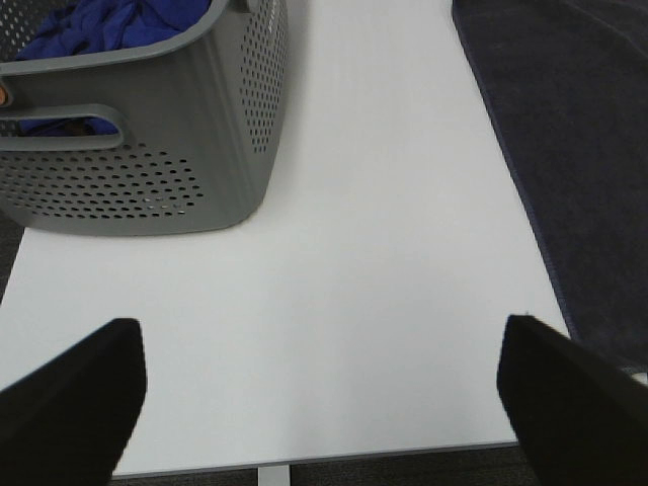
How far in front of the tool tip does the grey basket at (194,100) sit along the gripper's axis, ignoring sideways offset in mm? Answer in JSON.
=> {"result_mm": 211}
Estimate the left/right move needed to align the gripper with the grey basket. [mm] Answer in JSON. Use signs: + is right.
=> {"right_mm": -74}
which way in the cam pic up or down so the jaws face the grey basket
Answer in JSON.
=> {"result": "up"}
